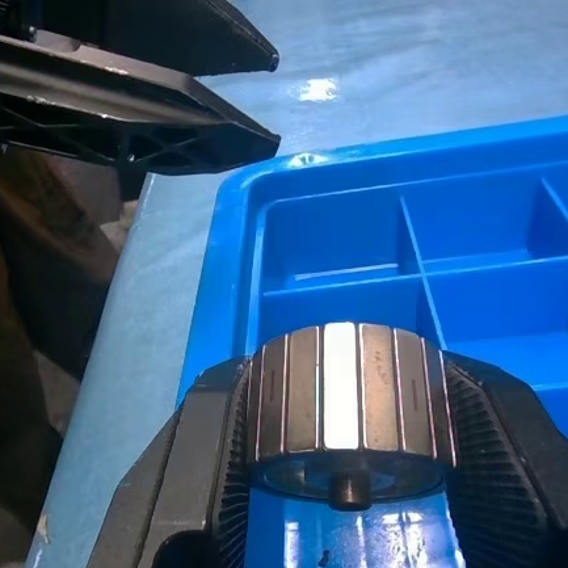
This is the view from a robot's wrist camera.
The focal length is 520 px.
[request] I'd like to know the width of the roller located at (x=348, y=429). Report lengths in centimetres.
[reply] About 3.2 cm.
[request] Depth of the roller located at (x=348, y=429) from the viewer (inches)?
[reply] About 3.0 in.
